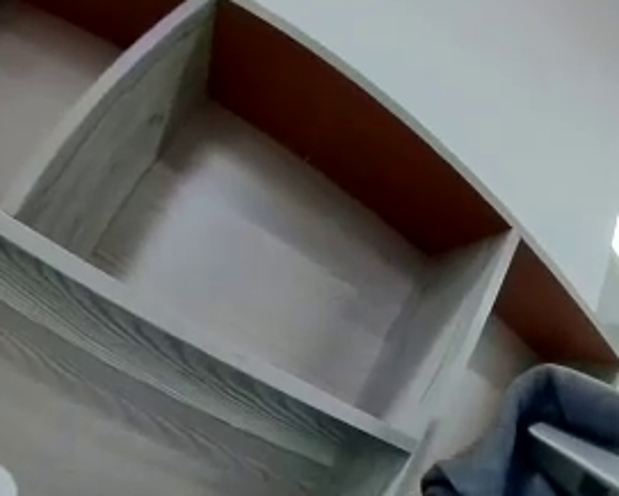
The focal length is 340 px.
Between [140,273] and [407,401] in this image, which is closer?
[407,401]

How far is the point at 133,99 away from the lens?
0.826 ft

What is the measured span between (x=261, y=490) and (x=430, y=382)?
204 millimetres

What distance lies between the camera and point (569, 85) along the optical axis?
0.605 m

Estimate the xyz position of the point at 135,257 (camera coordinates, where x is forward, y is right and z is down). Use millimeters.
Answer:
(323, -160, 2)

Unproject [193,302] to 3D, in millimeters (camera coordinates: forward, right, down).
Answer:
(325, -110, 47)

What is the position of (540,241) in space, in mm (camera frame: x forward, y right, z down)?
(471, 349, -31)

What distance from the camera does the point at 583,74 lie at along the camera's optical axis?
64.4 centimetres

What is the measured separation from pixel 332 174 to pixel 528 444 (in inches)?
12.48

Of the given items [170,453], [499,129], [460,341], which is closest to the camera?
[460,341]

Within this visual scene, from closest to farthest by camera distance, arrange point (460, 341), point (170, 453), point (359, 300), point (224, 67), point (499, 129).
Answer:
point (460, 341)
point (170, 453)
point (224, 67)
point (359, 300)
point (499, 129)

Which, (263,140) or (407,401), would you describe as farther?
(263,140)

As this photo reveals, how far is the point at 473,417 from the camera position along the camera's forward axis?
1.219 ft

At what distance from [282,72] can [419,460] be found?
1.071 ft

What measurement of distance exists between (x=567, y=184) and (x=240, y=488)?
678 mm

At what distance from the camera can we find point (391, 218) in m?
0.386

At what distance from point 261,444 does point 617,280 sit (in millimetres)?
2898

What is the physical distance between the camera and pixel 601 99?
2.145 feet

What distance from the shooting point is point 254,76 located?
1.040 feet

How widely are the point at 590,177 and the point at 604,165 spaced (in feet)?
0.276

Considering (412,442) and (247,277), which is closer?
(412,442)

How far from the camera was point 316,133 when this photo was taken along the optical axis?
0.342 meters

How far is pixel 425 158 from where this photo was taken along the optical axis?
28.6cm
